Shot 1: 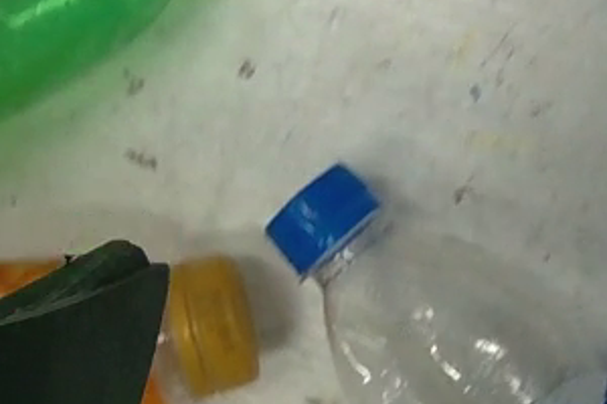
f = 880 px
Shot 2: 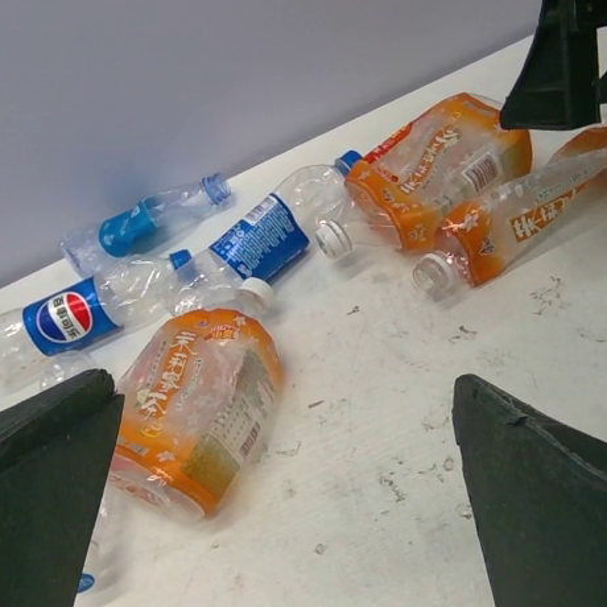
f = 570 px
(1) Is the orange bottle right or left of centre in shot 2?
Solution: right
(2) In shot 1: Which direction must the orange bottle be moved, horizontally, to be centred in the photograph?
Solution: right
